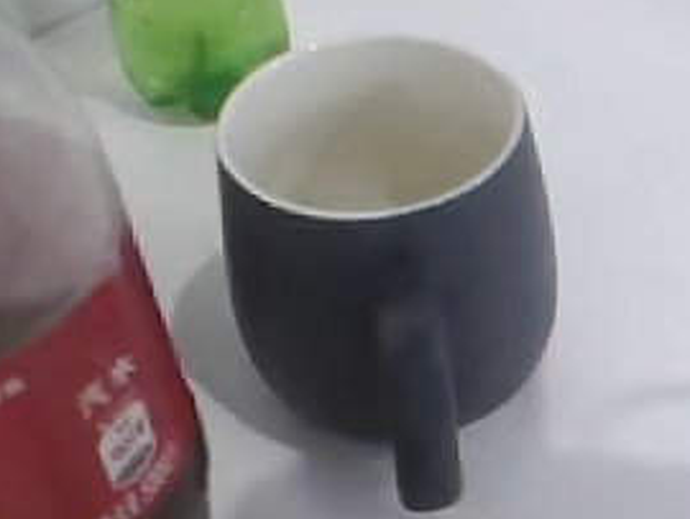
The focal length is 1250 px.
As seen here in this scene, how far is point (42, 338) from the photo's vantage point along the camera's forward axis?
16.9 cm

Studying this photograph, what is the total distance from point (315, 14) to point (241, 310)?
0.218 m

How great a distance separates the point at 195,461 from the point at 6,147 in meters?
0.067

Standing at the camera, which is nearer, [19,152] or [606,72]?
[19,152]

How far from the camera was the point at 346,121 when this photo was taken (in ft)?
1.170

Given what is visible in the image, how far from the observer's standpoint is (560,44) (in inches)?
19.03

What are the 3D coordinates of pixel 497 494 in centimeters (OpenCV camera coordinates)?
(4.0, 6.2, 32.7)

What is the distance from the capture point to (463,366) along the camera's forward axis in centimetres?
31.1

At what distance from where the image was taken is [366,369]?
0.309 m

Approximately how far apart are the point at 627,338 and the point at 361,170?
0.302 ft

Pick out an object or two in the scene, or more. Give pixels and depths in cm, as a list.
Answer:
- dark blue-grey mug (384, 254): 29.3 cm

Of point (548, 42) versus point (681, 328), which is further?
point (548, 42)

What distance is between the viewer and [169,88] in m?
0.480

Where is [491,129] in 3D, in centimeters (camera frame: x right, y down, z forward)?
(3.8, -3.4, 32.9)

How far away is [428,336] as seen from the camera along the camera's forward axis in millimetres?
281

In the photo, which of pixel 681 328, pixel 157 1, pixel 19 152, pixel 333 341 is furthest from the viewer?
pixel 157 1

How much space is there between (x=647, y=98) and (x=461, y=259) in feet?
0.597

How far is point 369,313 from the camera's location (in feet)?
0.981
